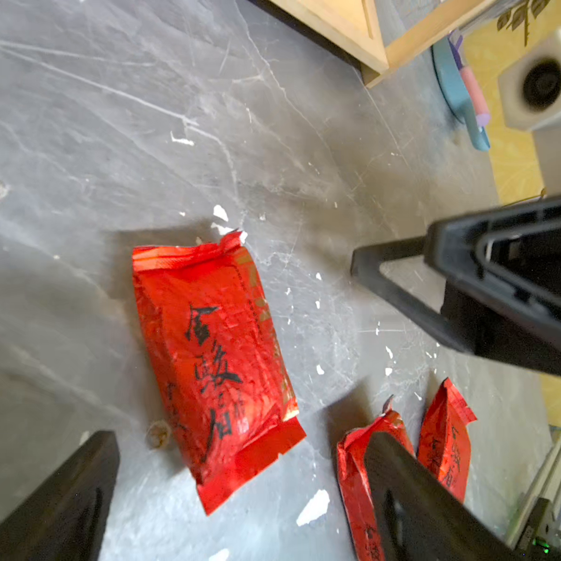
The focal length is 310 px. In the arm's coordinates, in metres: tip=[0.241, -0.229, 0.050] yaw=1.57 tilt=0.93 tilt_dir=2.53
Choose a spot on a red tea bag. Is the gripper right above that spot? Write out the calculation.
Red tea bag: pixel (226, 390)
Spot straight below the gripper: (192, 432)
Error right in the image ~ 0.011 m
Error up in the image ~ 0.013 m
Image right, in the arm's axes = (cos(yaw), sin(yaw)) = (cos(1.57), sin(1.57)) = (0.001, 1.000)
Image up, in the arm's axes = (-sin(yaw), cos(yaw)) = (-1.000, 0.001)
Move = error right * image right + error up * image up = 0.011 * (0.001, 1.000) + 0.013 * (-1.000, 0.001) = (-0.013, 0.011) m
Target = tip + move = (0.241, -0.229) + (-0.013, 0.011) = (0.228, -0.218) m
Length of the move = sqrt((-0.013)**2 + 0.011**2) = 0.017 m
Lined up (within 0.02 m)? 0.017 < 0.02, so yes
